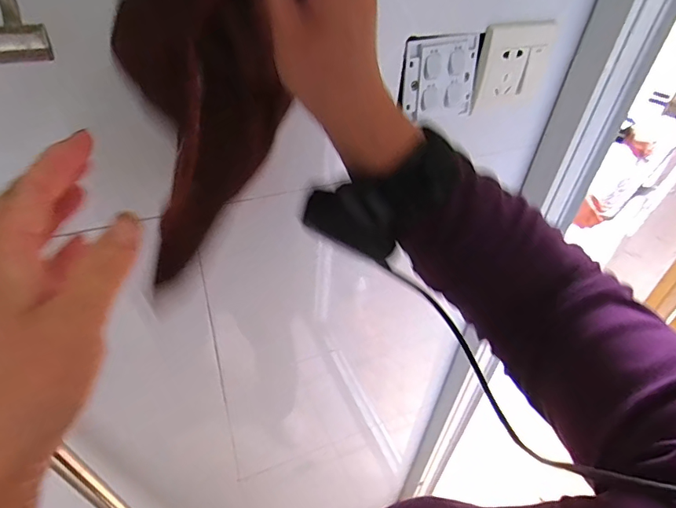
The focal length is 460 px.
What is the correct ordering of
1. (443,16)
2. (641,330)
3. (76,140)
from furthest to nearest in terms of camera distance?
(443,16) > (641,330) > (76,140)

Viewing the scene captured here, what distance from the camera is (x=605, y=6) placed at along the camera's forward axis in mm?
463

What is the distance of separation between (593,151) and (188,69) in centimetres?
55.0

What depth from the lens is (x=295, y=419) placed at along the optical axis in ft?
4.931

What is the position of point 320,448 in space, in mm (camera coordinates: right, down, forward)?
(-54, 605, 1432)

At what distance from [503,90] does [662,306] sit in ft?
4.600

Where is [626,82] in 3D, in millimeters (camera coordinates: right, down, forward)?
(334, -197, 532)

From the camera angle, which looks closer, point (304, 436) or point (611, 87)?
point (611, 87)

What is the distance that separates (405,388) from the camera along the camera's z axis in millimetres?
1730

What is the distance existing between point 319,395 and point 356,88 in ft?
4.843

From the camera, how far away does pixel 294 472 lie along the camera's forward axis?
1.304 meters

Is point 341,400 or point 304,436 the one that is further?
point 341,400

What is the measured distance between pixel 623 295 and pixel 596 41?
1.087 ft

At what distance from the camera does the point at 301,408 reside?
1547 mm

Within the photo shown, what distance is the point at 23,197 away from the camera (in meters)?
0.186

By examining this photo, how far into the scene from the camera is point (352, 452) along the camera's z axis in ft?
4.780

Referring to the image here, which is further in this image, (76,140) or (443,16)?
(443,16)

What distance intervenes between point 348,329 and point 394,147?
1592 mm

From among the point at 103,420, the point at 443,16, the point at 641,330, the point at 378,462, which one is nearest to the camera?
the point at 641,330

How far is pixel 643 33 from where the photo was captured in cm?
48.3

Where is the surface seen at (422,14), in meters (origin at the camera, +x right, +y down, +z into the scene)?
(0.187, -0.531, 1.022)

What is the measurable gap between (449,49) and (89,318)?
1.279 ft

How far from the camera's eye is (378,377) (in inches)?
68.32
